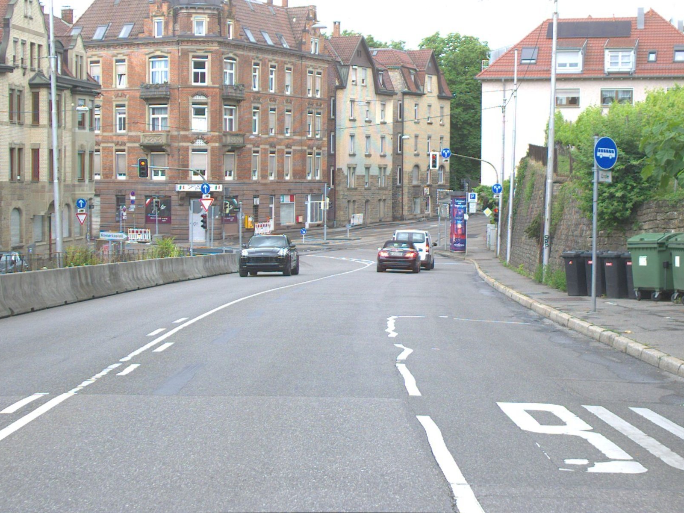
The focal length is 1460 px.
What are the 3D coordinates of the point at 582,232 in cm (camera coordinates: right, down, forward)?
(647, -63, 3959)

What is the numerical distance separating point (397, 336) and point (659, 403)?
8034mm

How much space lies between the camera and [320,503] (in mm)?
8116

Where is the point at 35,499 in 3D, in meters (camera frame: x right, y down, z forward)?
(-1.70, 1.34, 8.11)

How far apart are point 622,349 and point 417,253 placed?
41.6m

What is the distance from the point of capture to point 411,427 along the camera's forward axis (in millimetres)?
11286

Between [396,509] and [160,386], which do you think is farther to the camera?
[160,386]

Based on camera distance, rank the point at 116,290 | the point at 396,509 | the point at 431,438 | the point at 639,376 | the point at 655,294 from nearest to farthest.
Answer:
the point at 396,509 → the point at 431,438 → the point at 639,376 → the point at 655,294 → the point at 116,290

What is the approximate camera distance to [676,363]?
17940 mm

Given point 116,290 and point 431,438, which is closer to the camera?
point 431,438

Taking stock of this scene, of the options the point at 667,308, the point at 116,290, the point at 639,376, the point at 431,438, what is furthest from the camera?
the point at 116,290

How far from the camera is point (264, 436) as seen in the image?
35.2 ft

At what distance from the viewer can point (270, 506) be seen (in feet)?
26.3

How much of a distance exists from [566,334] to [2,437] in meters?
14.2

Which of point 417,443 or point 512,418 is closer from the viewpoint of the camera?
point 417,443

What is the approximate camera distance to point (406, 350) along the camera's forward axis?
18582 mm

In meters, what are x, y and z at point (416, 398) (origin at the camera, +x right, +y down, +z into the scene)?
(0.68, 1.28, 13.29)

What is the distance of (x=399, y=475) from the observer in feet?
29.9

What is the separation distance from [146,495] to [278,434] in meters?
2.76

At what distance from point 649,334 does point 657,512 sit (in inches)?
532

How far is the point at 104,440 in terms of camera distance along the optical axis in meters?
10.5

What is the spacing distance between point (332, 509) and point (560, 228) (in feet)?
119

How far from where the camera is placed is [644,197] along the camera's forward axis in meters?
33.8
